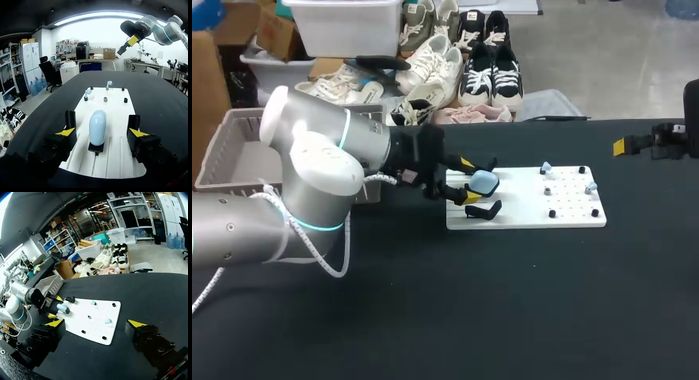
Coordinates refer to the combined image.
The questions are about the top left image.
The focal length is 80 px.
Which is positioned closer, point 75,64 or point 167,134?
point 167,134

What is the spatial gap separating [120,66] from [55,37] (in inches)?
123.86

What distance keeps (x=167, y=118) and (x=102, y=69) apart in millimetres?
2928

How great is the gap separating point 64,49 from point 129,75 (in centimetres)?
331.7

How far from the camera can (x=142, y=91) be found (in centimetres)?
30.6

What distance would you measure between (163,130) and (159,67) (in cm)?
249.9

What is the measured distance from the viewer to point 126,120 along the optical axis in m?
0.170

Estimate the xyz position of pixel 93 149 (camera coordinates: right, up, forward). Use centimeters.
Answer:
(-0.2, -7.6, 9.4)

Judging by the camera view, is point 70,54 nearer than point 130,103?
No

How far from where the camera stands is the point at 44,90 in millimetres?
2565

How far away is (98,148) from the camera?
9.5 cm

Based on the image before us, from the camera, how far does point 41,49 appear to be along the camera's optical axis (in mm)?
2530

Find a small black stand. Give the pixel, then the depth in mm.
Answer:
(95, 147), 97 mm

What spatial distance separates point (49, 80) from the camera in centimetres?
228.5

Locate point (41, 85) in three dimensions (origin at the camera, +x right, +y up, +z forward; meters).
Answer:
(-1.909, 0.341, 2.563)

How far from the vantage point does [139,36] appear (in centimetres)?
20.4

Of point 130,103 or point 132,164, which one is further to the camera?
point 130,103

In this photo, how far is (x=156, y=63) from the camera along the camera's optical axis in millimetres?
1778

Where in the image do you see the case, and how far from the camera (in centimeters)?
(98, 126), 10.1 centimeters
